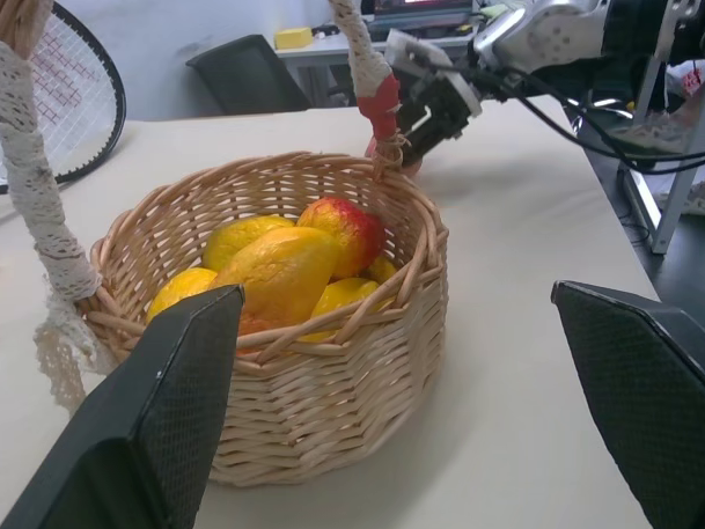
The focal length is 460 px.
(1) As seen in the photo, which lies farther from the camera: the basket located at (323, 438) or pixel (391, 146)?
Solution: Looks like pixel (391, 146).
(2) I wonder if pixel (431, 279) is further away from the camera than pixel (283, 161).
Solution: No.
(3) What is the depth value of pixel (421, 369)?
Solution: Depth: 252 mm.
